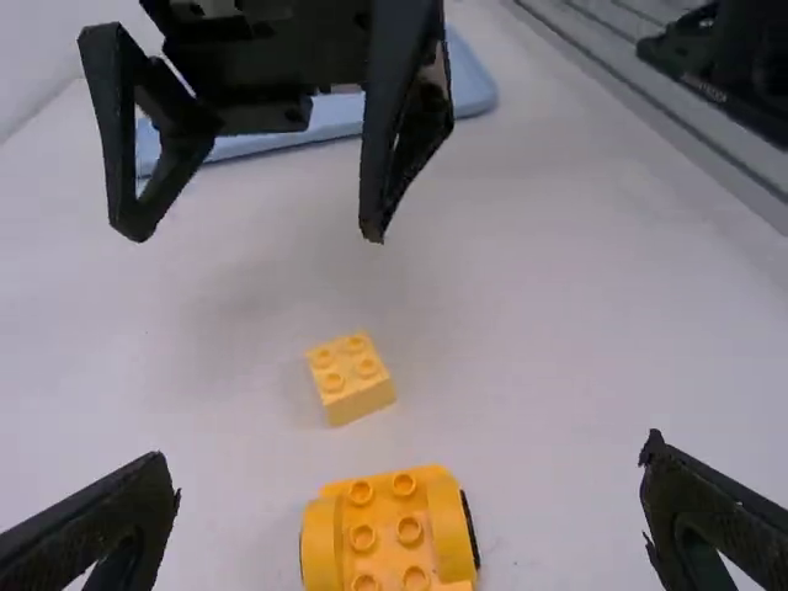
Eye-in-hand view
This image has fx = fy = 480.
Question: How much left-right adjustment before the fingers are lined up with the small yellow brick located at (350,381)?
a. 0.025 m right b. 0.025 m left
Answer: b.

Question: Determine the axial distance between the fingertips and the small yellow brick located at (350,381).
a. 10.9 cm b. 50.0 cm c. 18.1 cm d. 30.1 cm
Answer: a.

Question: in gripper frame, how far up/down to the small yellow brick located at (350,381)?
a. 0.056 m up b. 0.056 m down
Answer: b.

